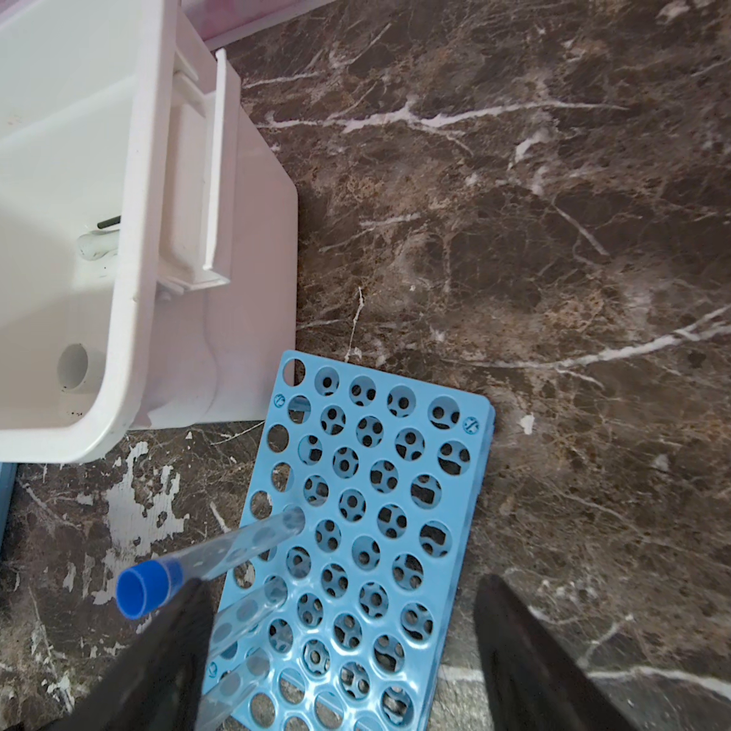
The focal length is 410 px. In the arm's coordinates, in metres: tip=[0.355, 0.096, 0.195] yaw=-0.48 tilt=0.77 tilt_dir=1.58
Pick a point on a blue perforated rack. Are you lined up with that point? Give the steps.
Blue perforated rack: pixel (373, 452)
Going straight down, the gripper lands at: (437, 520)
Gap right in the picture ≈ -0.034 m
Gap up in the picture ≈ 0.032 m
Picture right, in the arm's axes = (cos(yaw), sin(yaw)) = (cos(-0.48), sin(-0.48)) = (0.887, -0.462)
Picture up, in the arm's axes = (-sin(yaw), cos(yaw)) = (0.462, 0.887)
Move = gap right · picture right + gap up · picture up = -0.034 · (0.887, -0.462) + 0.032 · (0.462, 0.887) = (-0.015, 0.044) m
Target = tip + move = (0.355, 0.096) + (-0.015, 0.044) = (0.340, 0.140) m
Distance to move = √((-0.015)² + 0.044²) = 0.046 m
Lined up (within 0.02 m)? 0.046 ≥ 0.02, so no
